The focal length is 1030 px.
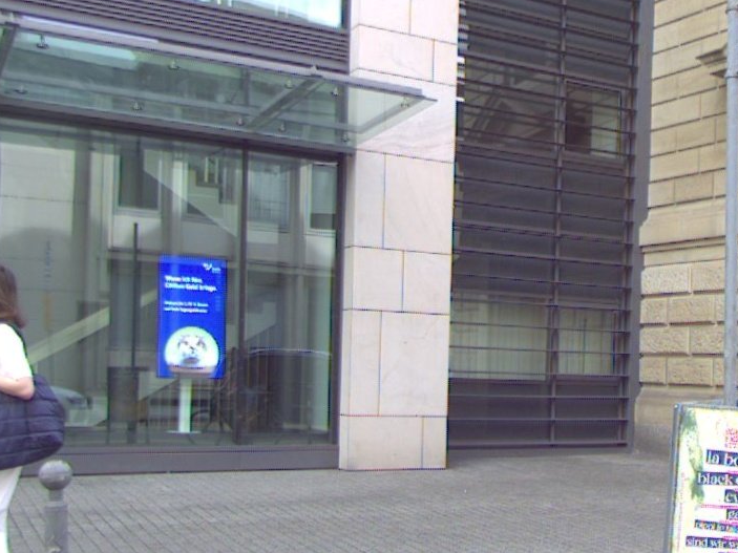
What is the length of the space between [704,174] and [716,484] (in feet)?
30.4

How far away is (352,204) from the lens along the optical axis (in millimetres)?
11429

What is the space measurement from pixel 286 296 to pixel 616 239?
19525 mm

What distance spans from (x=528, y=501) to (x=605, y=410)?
203 inches

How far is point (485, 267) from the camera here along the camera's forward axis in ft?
43.4

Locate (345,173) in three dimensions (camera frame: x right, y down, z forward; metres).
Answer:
(-0.22, -1.05, 11.47)

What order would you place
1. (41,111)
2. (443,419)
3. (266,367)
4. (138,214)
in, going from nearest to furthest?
1. (41,111)
2. (443,419)
3. (266,367)
4. (138,214)

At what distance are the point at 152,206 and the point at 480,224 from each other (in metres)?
19.4

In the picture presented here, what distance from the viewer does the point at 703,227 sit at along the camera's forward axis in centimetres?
1287

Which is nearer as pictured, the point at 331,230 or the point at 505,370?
the point at 331,230

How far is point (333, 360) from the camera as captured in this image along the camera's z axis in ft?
37.8

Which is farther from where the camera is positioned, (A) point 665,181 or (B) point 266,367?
(B) point 266,367

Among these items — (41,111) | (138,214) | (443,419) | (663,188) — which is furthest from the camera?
(138,214)

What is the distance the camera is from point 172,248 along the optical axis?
3097cm

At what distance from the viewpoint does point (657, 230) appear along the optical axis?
13.6 meters

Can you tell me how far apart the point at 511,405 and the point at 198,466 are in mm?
4407

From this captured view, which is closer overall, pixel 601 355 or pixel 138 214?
pixel 601 355

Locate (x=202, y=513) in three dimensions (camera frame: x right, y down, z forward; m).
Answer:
(-1.27, 1.77, 8.07)

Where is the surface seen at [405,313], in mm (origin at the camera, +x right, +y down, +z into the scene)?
(431, 401, 11627)

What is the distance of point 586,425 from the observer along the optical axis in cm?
1387

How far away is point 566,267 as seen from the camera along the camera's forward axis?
541 inches

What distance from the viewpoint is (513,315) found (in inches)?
552

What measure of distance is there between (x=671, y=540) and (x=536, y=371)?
9.59 m
